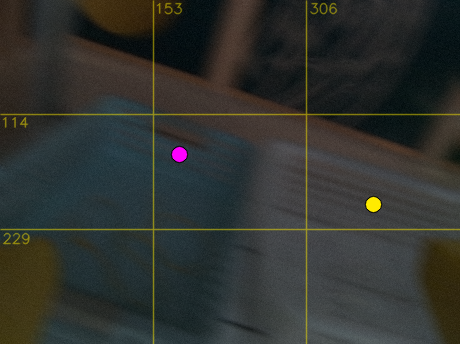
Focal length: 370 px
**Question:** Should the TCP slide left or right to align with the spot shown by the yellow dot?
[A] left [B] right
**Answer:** [B] right

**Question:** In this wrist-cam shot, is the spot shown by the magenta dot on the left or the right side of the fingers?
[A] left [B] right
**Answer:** [A] left

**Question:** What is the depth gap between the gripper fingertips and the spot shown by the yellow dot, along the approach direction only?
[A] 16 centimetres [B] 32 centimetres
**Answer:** [B] 32 centimetres

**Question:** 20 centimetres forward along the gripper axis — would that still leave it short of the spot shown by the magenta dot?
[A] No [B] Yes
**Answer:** [B] Yes

